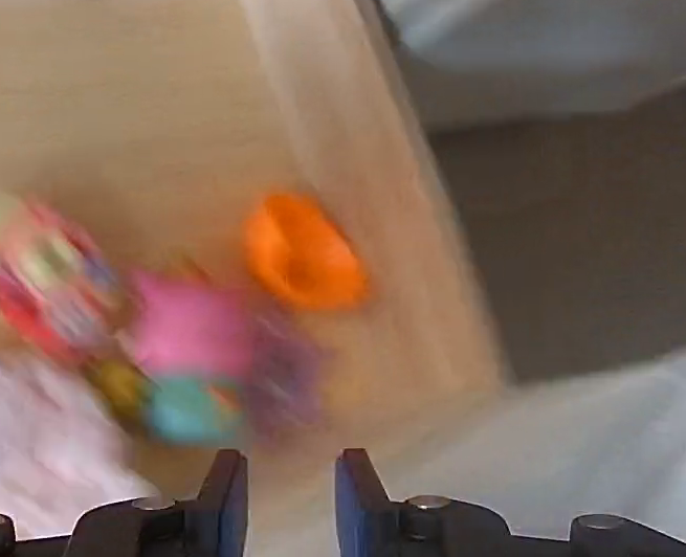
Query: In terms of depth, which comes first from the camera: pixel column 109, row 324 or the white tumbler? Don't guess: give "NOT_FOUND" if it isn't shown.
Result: NOT_FOUND
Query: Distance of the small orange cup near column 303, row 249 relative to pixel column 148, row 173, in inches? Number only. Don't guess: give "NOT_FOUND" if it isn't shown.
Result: 2.7
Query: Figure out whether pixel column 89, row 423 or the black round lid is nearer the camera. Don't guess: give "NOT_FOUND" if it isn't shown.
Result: NOT_FOUND
